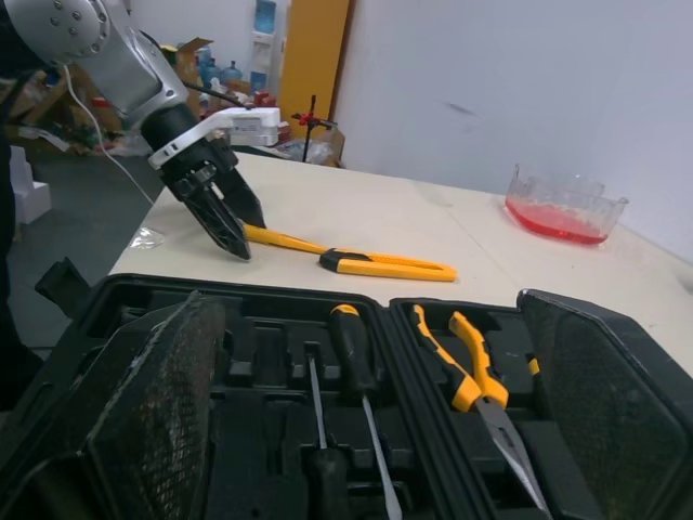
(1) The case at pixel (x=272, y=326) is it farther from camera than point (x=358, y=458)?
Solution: yes
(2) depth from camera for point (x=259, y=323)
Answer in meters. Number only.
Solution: 0.279
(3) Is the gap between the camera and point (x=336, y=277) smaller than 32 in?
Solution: yes
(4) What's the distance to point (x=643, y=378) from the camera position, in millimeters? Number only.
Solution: 61
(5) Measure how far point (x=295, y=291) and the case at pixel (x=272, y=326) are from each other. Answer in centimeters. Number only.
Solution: 3.3
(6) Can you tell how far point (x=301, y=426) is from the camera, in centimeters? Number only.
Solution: 21.0
